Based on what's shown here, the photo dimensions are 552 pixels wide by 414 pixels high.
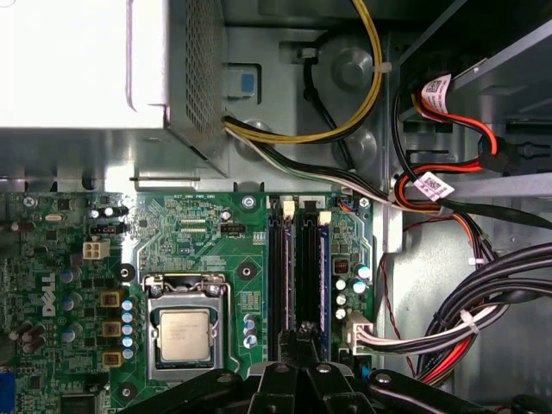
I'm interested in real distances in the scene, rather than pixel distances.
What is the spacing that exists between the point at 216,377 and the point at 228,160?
5.45 inches

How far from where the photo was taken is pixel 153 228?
0.694 ft

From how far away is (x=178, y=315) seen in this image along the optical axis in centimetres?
20.7

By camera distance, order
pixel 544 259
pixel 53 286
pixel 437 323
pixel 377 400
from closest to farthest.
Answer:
pixel 377 400 < pixel 544 259 < pixel 437 323 < pixel 53 286

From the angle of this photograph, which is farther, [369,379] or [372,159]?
[372,159]

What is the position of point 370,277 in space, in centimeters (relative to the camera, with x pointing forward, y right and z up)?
(21.5, 5.9, -4.2)

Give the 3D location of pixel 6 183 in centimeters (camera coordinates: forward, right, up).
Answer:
(20.9, -16.7, 1.7)

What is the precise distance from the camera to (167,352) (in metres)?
0.208

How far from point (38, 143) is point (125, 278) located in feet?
0.455

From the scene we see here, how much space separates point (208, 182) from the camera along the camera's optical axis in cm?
22.0

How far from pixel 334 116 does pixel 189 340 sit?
0.559ft

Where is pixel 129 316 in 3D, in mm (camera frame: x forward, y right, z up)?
(204, -88, -63)

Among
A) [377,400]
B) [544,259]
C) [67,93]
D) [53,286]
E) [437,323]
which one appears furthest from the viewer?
[53,286]

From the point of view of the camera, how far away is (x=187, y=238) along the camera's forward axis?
0.213 m

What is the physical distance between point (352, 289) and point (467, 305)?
0.211 feet

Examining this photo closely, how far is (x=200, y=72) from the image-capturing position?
4.50 inches

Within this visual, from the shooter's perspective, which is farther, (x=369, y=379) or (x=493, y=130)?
(x=493, y=130)

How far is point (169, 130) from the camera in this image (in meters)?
0.075

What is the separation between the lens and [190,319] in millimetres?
208

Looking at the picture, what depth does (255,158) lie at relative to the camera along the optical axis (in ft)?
0.732

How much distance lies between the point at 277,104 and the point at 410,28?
3.89 inches

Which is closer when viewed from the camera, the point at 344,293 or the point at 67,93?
the point at 67,93
